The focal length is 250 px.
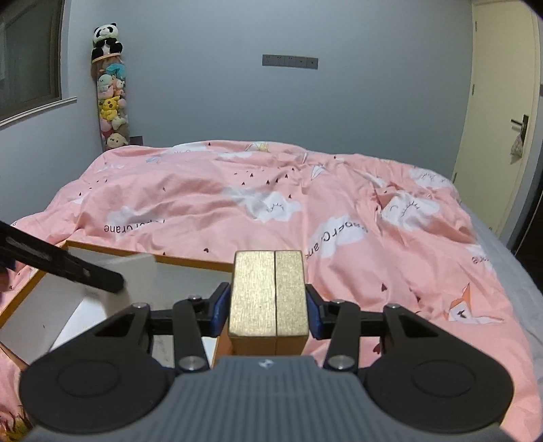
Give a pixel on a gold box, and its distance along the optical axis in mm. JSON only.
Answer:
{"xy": [268, 292], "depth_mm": 120}

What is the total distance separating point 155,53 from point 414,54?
2.14 m

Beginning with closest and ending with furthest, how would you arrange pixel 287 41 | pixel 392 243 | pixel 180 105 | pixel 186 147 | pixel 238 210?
pixel 392 243, pixel 238 210, pixel 186 147, pixel 287 41, pixel 180 105

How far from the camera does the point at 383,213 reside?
61.6 cm

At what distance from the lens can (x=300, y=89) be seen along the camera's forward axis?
1.76 m

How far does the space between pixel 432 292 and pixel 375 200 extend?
1.310 feet

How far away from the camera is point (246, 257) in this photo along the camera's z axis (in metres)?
0.14

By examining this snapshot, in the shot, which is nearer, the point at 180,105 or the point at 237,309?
the point at 237,309

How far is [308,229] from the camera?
60.2 cm

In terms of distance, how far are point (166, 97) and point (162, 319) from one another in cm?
221.3

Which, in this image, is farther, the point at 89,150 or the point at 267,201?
the point at 89,150

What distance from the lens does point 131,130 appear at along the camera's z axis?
1964 mm

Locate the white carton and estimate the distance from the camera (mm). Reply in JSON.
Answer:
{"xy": [132, 275], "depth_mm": 203}

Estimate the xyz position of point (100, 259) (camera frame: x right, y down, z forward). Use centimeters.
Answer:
(-25.3, 4.6, 32.5)

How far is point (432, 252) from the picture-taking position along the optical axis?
0.43 m

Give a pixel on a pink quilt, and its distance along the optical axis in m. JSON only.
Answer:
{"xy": [272, 204], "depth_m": 0.709}

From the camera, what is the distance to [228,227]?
1.913 ft

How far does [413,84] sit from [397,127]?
1.406 feet

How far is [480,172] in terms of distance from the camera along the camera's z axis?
1.55 meters

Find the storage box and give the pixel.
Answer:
(149,257)

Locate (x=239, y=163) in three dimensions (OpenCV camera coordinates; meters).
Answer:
(-0.096, -0.225, 0.850)
